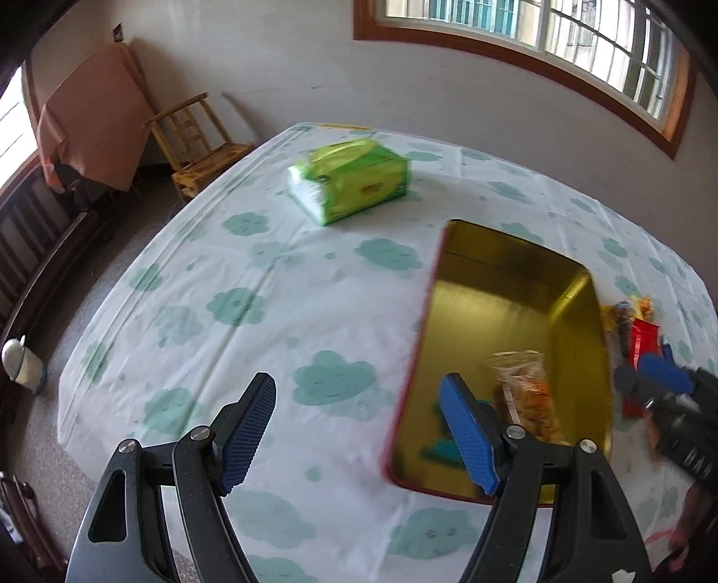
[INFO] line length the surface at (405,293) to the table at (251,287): 15.1 centimeters
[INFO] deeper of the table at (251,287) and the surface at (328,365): the table at (251,287)
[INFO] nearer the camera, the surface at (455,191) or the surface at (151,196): the surface at (455,191)
